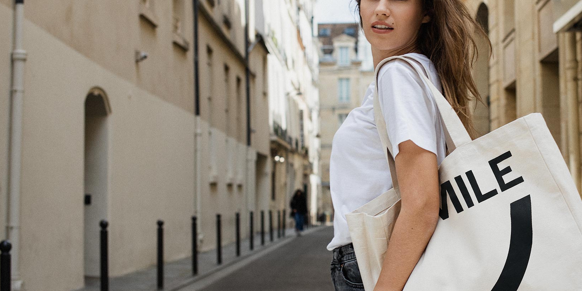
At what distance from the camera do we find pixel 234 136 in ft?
69.2

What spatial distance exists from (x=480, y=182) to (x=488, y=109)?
14385 millimetres

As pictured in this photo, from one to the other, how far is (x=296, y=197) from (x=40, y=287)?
18.7 m

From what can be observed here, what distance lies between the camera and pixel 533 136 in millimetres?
1363

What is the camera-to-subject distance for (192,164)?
1570 centimetres

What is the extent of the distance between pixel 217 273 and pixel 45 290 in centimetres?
365

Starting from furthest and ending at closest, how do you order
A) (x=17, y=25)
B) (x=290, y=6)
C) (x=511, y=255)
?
1. (x=290, y=6)
2. (x=17, y=25)
3. (x=511, y=255)

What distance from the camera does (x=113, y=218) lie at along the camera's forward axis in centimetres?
1076

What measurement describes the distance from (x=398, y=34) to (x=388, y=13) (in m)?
0.05

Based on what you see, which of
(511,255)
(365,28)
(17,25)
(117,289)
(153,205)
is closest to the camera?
(511,255)

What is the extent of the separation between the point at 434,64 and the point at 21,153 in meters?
6.71

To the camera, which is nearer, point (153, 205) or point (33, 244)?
point (33, 244)

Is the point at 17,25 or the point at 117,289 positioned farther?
the point at 117,289

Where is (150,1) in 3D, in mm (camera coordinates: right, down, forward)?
(-2415, -2484, 13029)

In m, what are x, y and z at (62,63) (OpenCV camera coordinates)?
(-2.65, -0.94, 8.83)

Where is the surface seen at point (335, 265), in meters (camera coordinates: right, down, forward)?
(0.10, 0.27, 1.60)

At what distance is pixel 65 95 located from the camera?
8.89 metres

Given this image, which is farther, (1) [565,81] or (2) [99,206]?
(2) [99,206]

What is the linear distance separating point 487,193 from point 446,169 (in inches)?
3.8

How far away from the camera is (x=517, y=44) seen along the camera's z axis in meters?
11.8

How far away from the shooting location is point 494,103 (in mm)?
14105

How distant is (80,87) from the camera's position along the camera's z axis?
9.41 meters

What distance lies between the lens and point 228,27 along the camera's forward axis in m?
20.4
